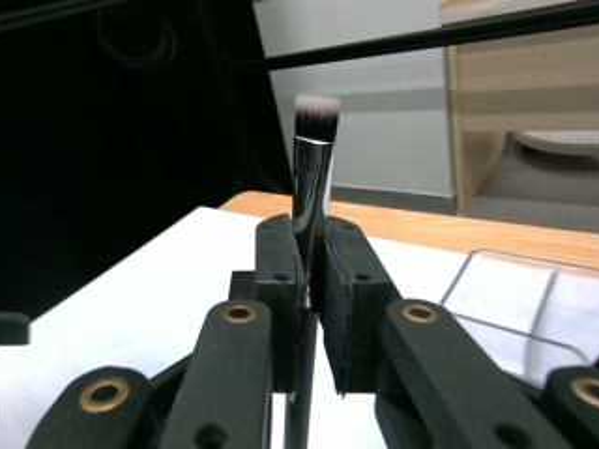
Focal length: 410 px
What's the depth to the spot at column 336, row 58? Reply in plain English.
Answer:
The spot at column 336, row 58 sits about 1185 millimeters away.
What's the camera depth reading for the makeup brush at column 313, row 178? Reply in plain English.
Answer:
Around 90 millimeters.
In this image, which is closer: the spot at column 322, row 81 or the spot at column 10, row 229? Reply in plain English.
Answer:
The spot at column 10, row 229 is the nearer one.
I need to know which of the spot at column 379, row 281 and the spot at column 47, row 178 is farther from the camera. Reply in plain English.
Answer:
The spot at column 47, row 178 is farther.
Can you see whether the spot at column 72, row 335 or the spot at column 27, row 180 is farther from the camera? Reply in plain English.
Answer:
The spot at column 27, row 180 is further.
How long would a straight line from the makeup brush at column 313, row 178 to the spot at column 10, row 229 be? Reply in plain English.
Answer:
My estimate is 1336 millimeters.
